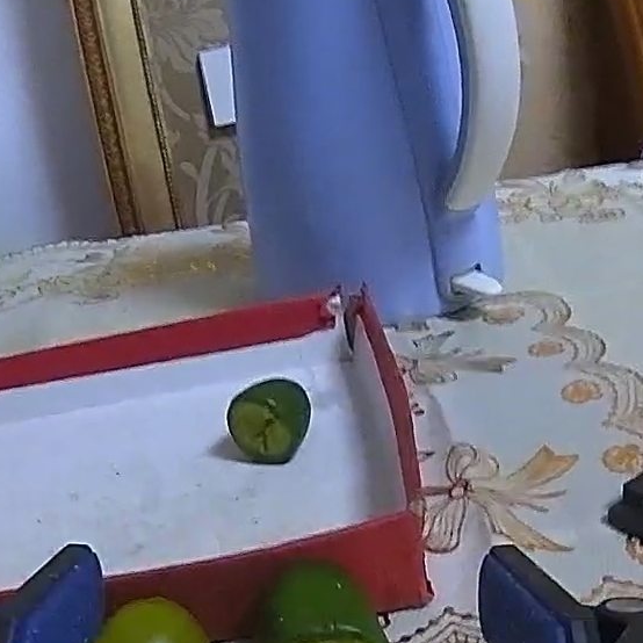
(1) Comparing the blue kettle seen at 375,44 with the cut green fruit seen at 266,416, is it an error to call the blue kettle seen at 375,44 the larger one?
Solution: No.
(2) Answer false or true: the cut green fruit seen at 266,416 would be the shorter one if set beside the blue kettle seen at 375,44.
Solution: True.
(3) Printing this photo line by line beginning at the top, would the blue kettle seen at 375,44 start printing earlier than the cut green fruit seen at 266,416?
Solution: Yes.
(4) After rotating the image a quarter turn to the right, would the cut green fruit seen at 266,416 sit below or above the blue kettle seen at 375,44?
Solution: Above.
